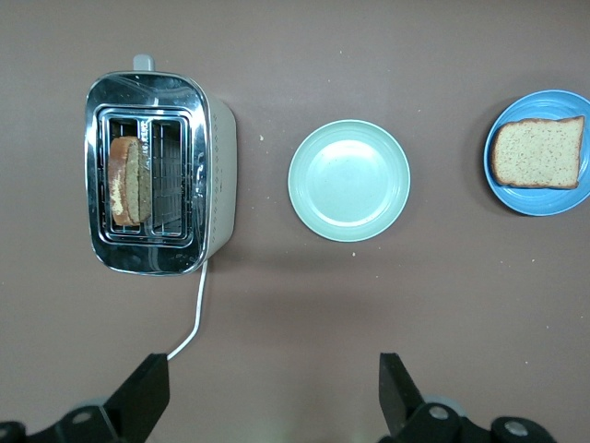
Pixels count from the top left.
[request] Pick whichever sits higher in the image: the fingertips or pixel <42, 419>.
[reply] In the image, the fingertips appear higher than pixel <42, 419>.
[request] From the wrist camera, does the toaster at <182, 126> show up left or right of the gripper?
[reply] The toaster at <182, 126>? left.
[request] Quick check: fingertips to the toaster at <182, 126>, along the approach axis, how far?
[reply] Around 27.1 cm forward.
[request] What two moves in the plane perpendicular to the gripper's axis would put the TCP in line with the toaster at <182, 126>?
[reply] Shift 12.6 cm left and 15.6 cm up.
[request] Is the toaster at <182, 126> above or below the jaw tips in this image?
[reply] The toaster at <182, 126> appears above the jaw tips in the image.
